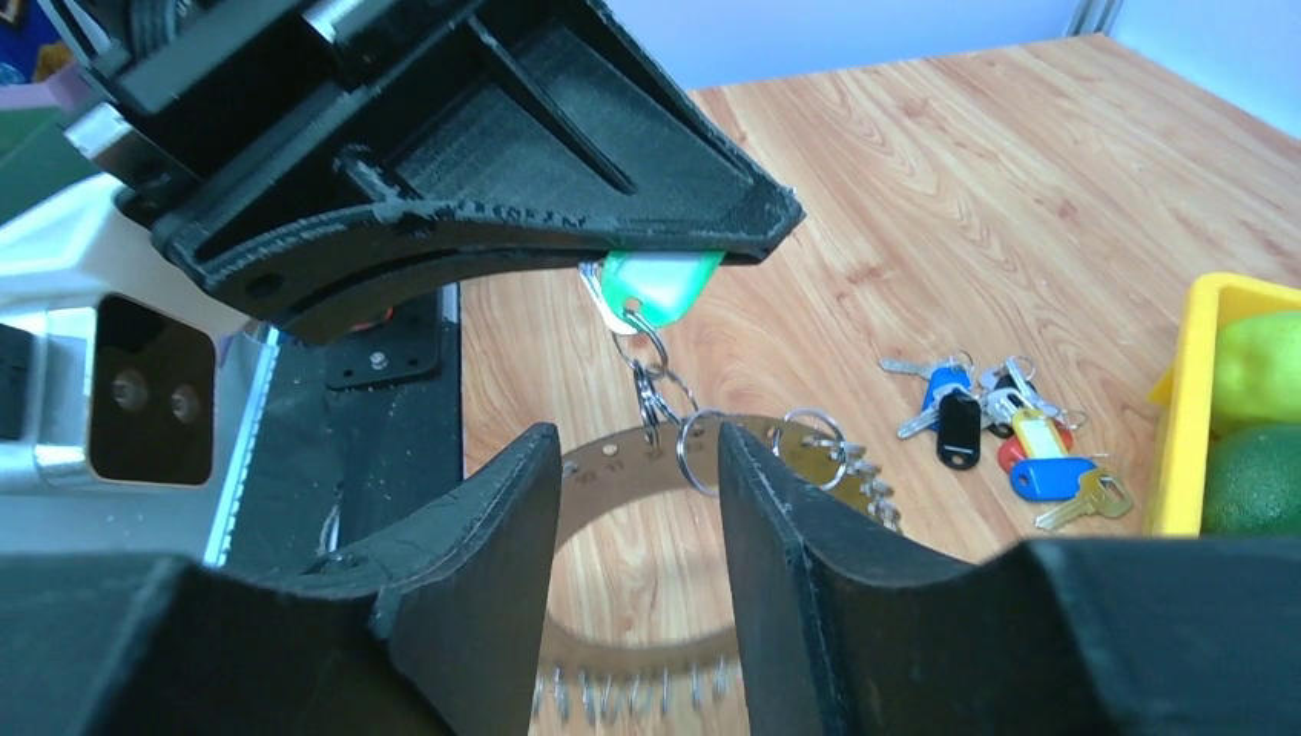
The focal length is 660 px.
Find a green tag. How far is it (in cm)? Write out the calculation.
Pixel: (652, 282)
Endpoints: (602, 289), (703, 289)
Apparent span = 703 - 602 = 101 px
Actual span ≈ 2.2 cm
Distance from the camera = focal length · actual span / apparent span = 660 · 2.2 / 101 = 14.4 cm
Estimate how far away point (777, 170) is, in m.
0.559
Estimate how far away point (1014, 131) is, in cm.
58.7
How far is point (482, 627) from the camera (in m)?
0.079
